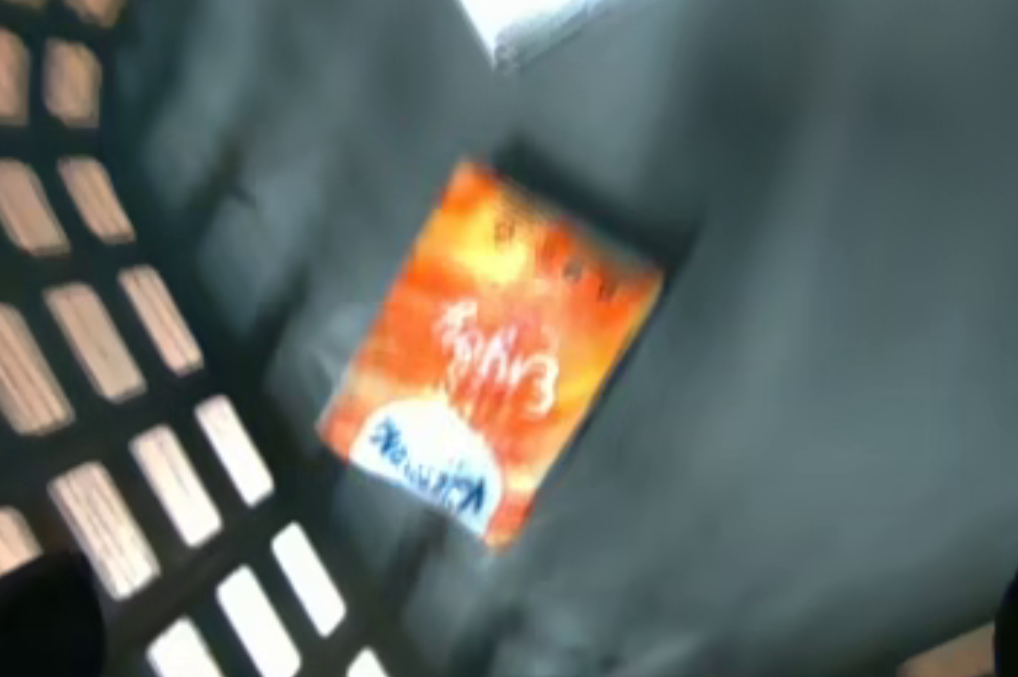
Input: Tell me how wide the orange pack is. Answer in a sentence.
Output: The real-world width of the orange pack is close to 2.0 inches.
Input: What distance separates the orange pack from the camera? Answer in a sentence.
Output: The depth of the orange pack is 8.0 inches.
